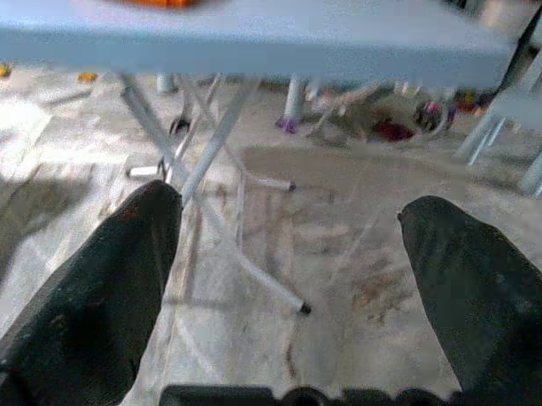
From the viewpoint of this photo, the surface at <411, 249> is 0.101 m away.
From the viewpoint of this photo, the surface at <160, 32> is 0.313 m away.
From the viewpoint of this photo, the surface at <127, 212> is 0.078 m away.
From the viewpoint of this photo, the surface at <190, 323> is 0.889 m away.
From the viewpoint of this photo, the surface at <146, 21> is 0.324 m away.
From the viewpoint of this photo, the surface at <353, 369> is 0.842 m away.
